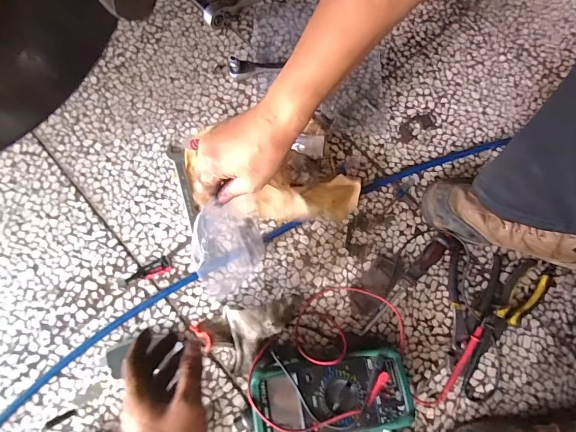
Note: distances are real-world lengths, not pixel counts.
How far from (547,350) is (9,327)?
2.601 ft

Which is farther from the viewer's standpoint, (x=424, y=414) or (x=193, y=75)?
(x=193, y=75)

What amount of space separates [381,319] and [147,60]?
60.5 centimetres

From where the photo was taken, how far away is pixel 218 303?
0.537 m

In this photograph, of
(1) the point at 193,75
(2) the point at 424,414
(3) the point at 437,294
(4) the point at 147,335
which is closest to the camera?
(4) the point at 147,335

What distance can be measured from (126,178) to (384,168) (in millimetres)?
430

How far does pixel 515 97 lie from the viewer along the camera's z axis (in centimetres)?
66.1

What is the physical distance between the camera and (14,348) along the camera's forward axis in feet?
1.668

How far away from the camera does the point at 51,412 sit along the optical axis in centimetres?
48.6

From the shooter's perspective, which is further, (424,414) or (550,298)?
(550,298)

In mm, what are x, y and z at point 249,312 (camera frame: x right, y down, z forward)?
(-49, 124, 459)

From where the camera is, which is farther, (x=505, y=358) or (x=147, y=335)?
(x=505, y=358)

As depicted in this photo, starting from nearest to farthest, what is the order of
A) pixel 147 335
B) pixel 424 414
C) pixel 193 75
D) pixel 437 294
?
1. pixel 147 335
2. pixel 424 414
3. pixel 437 294
4. pixel 193 75

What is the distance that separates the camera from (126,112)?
0.622 m

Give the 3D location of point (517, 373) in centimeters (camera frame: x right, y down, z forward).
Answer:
(33.8, 23.2, 52.7)

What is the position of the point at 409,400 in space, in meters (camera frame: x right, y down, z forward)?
(0.155, 0.235, 0.456)

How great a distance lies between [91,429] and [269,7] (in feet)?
2.499

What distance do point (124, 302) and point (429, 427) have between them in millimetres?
472

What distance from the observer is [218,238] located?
1.852ft

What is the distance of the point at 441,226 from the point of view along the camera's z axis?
560mm

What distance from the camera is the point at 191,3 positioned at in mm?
682

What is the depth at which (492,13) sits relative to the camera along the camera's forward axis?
715 mm

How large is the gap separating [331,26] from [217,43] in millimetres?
450
